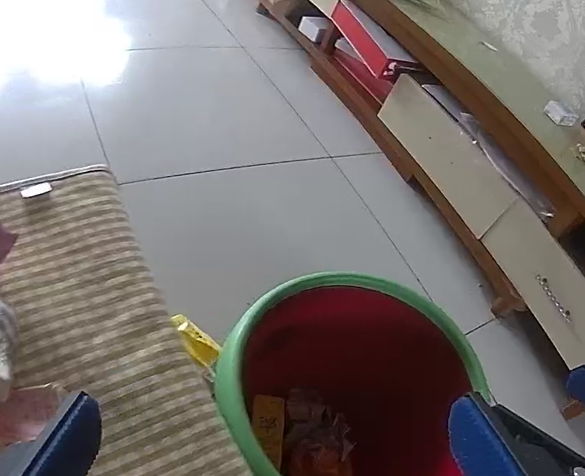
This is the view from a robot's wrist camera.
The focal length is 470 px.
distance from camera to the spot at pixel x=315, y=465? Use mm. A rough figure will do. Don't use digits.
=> four hundred sixty-four millimetres
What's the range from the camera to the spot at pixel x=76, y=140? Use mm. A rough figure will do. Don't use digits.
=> one thousand eighteen millimetres
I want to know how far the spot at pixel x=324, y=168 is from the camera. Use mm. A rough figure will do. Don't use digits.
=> one thousand two hundred forty-five millimetres
